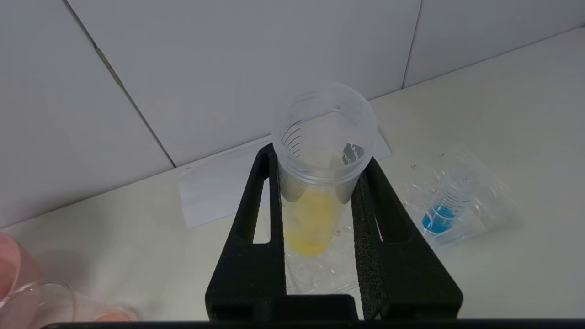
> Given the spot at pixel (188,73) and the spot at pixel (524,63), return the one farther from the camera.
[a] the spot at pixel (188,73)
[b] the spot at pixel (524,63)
[b]
